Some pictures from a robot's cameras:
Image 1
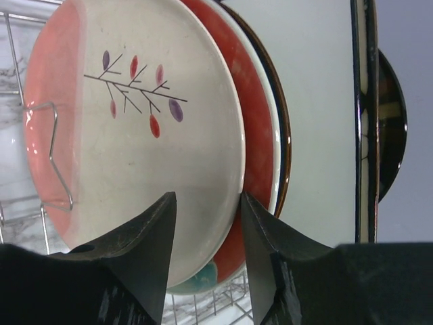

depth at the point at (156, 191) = 174 millimetres
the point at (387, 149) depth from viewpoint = 222 millimetres
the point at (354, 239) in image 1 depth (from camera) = 189 millimetres
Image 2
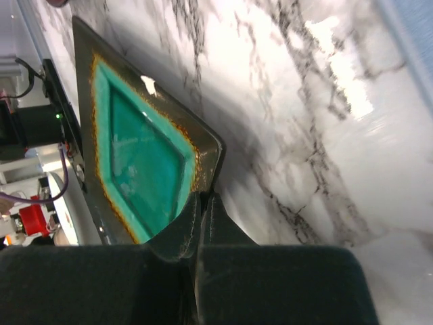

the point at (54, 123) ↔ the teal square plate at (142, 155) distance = 271 millimetres
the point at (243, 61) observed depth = 131 millimetres
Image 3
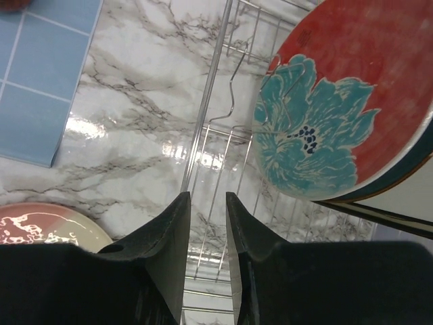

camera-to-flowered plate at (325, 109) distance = 274 millimetres
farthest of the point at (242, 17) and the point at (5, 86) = The point at (242, 17)
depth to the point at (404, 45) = 208 millimetres
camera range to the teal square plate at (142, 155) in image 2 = 219 millimetres
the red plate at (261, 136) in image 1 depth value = 134 millimetres
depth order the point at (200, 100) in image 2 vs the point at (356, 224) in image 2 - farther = The point at (200, 100) in image 2
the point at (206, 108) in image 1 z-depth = 146 millimetres
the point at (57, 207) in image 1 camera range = 235 millimetres
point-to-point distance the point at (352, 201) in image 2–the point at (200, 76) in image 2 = 107 millimetres
